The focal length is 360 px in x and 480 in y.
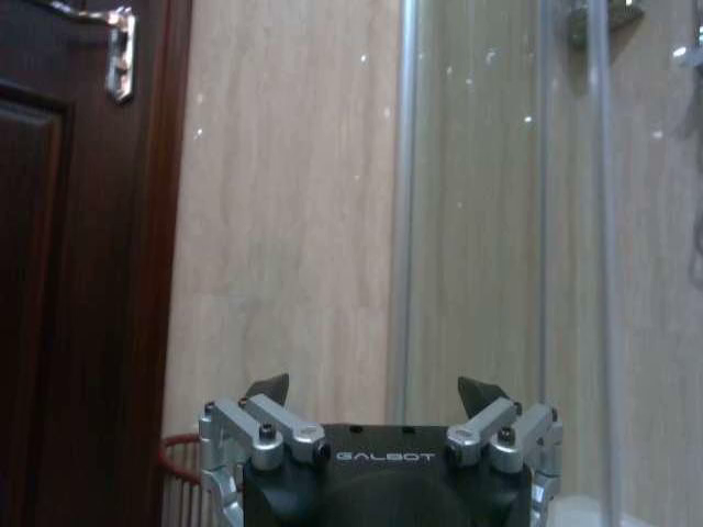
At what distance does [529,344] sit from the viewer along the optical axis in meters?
0.619

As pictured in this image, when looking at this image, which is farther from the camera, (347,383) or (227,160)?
(347,383)

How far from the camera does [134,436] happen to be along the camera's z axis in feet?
2.036

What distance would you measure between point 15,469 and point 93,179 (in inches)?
16.35

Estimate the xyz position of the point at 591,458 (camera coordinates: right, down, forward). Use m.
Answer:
(0.356, 0.219, 0.542)

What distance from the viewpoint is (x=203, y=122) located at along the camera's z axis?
0.722 metres

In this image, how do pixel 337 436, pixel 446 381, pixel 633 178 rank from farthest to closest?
pixel 633 178 → pixel 446 381 → pixel 337 436

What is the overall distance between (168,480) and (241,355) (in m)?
0.204

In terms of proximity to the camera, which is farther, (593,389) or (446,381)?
(446,381)

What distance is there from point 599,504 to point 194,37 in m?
0.941

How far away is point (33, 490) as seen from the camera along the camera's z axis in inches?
25.41

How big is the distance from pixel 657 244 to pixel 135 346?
1510 millimetres

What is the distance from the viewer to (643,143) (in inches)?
49.71

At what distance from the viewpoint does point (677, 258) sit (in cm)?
114.3

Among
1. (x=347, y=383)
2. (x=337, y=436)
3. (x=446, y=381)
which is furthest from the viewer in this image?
(x=347, y=383)

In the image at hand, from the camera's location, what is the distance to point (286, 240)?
79.4 centimetres

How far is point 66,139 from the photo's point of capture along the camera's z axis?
0.690 metres

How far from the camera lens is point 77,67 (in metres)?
0.703

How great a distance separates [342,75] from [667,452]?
50.49 inches

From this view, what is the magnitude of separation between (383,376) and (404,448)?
30.57 inches

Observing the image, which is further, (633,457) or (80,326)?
(633,457)

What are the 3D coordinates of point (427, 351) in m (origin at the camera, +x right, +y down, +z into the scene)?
(0.163, 0.148, 0.831)

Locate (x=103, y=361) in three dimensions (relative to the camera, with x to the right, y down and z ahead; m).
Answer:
(-0.500, 0.141, 0.700)
